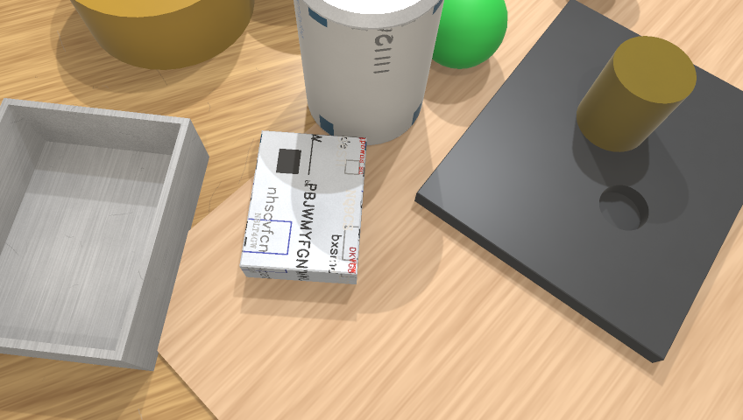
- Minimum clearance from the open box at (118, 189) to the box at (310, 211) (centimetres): 3.5
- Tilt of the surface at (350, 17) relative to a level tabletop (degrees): 45
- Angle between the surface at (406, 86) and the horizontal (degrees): 90
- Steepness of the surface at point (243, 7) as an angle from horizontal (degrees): 90
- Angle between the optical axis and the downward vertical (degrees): 23
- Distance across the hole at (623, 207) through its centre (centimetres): 2.9
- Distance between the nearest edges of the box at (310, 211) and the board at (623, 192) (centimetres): 3.1
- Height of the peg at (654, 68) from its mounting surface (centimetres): 5.1
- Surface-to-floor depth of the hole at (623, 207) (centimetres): 1.0
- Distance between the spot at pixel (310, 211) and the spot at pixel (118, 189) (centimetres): 11.8
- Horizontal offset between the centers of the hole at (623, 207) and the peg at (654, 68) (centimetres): 5.9
